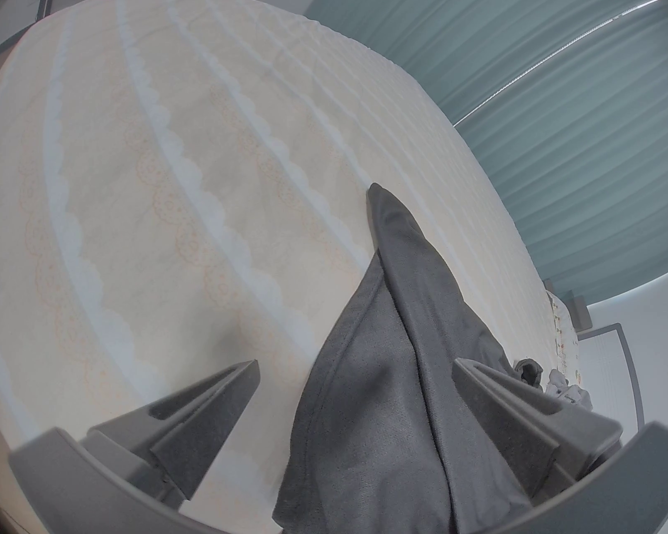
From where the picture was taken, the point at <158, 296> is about 3.5 inches away.
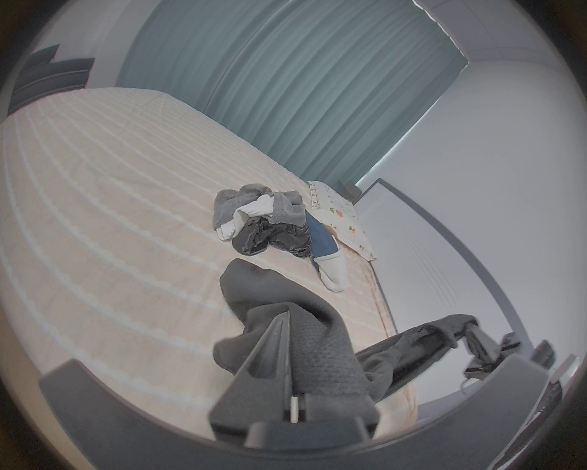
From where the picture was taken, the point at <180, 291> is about 8.8 inches away.
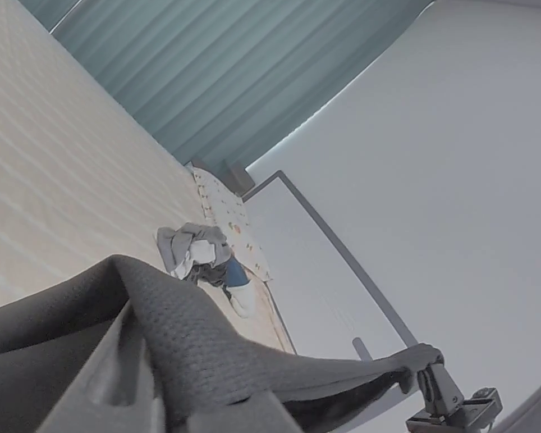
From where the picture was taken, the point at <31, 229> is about 16.1 inches away.
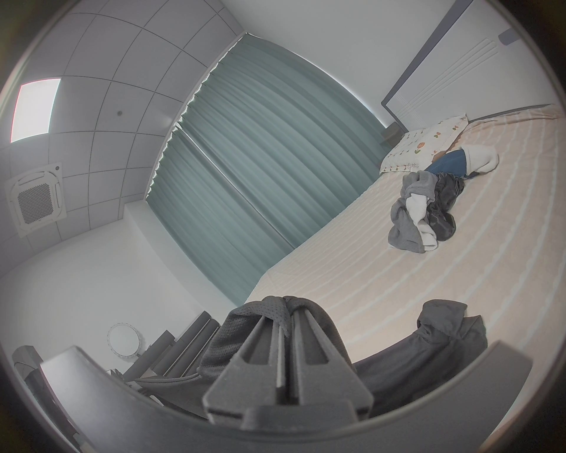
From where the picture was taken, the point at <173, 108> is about 60.7 inches away.
